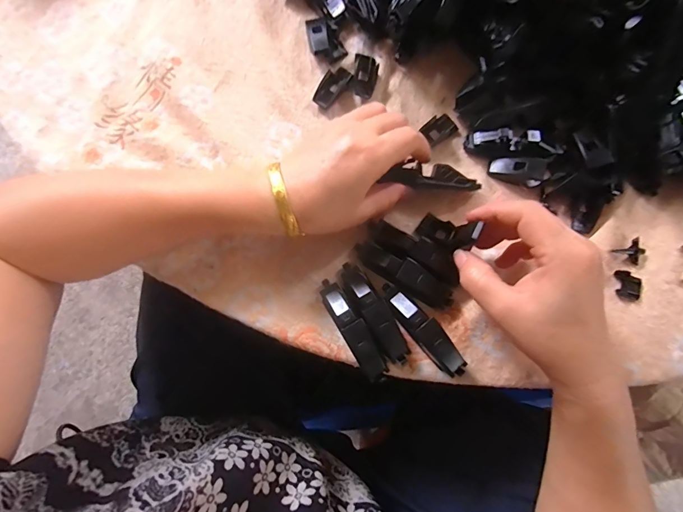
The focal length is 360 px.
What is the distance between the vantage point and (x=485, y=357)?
0.898 ft

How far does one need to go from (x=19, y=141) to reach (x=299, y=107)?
0.235 meters

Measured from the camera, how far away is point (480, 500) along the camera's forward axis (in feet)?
1.133

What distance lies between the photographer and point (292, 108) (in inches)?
12.14

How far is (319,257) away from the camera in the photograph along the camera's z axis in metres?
0.288

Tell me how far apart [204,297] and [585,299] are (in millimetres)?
254

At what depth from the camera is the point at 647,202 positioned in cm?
29.2

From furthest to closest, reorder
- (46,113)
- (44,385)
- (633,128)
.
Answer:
(44,385) → (46,113) → (633,128)

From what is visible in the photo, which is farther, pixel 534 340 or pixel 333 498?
pixel 333 498

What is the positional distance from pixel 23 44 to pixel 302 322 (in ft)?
1.154

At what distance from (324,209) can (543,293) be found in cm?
14.2

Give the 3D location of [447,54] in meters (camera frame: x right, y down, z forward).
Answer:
(0.092, -0.175, 0.315)

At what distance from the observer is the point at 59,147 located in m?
0.303

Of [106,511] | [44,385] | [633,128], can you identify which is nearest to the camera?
[106,511]

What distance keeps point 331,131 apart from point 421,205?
0.311 feet

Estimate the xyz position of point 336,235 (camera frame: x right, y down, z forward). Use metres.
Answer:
(-0.004, -0.016, 0.289)

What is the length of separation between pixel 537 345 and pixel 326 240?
0.162m

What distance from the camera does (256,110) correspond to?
311 millimetres

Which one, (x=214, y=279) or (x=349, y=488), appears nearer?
(x=214, y=279)

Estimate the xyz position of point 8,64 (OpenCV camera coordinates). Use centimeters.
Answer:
(-29.2, -16.8, 31.9)

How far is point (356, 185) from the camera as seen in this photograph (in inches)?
9.42

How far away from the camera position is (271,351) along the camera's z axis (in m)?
0.487

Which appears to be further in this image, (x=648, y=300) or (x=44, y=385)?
(x=44, y=385)
